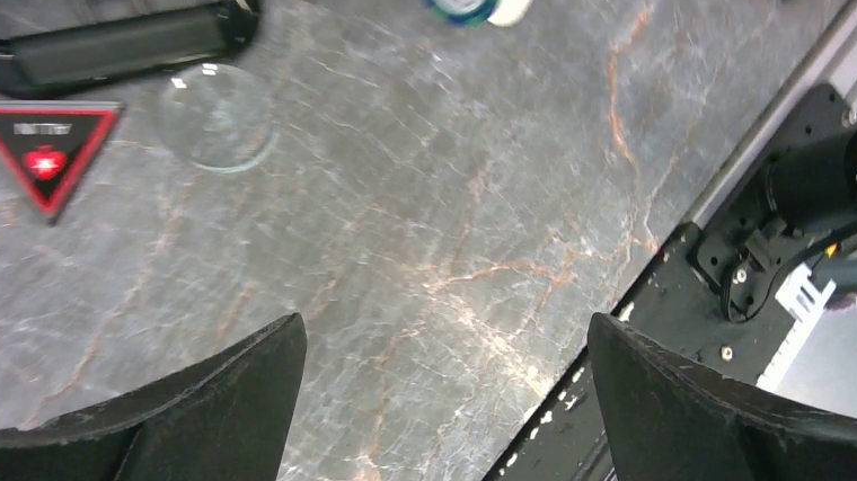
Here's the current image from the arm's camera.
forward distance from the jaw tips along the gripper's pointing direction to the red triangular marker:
112mm
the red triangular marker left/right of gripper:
left
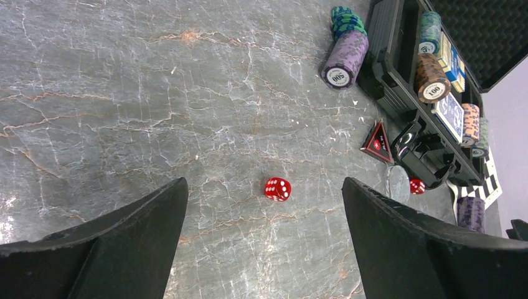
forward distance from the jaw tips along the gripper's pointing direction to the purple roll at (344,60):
190mm
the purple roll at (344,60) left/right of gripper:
right
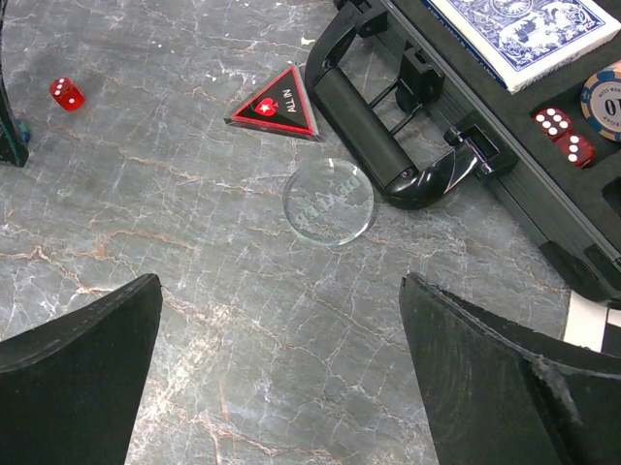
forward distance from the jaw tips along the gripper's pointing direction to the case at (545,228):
59mm
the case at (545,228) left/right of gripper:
right
